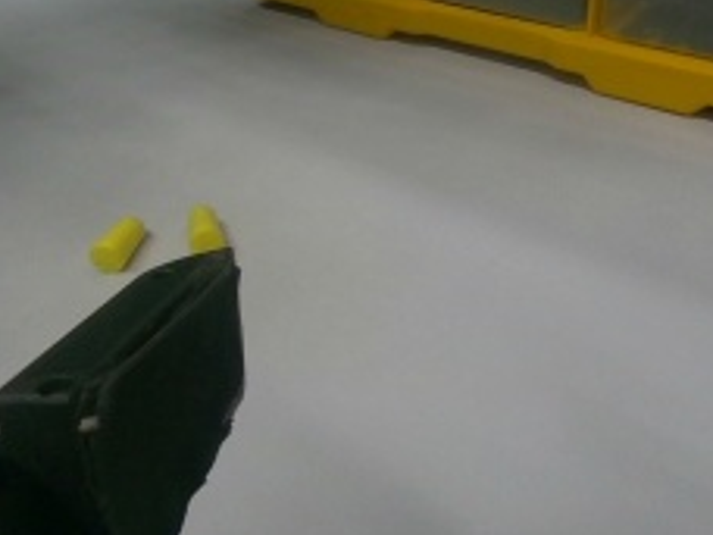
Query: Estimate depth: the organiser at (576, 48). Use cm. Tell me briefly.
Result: Around 32.9 cm.
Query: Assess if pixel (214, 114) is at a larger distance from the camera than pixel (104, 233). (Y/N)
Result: Y
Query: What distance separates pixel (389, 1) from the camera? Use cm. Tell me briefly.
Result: About 39.9 cm from the camera.
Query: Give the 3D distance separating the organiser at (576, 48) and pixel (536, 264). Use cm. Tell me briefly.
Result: About 14.8 cm.
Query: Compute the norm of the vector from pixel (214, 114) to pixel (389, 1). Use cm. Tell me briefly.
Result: roughly 12.7 cm
